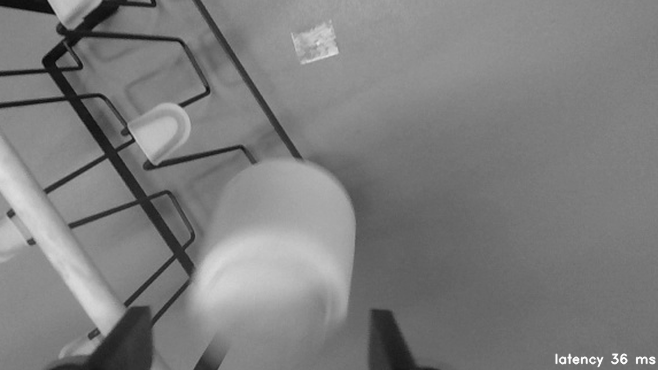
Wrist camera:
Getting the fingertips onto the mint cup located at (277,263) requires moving 0.004 meters to the right, 0.013 meters up and 0.030 meters forward.
